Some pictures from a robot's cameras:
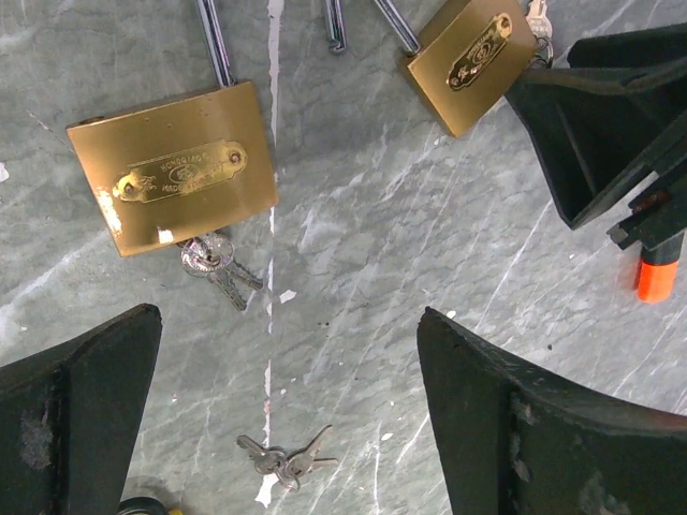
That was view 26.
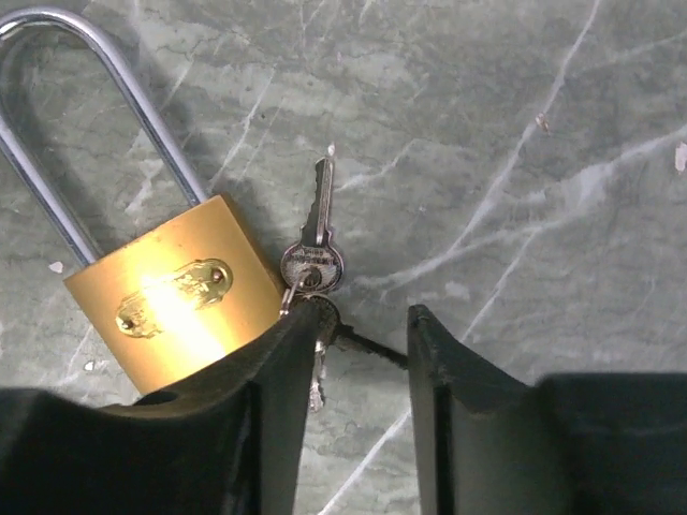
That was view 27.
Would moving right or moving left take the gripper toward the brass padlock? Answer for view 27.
left
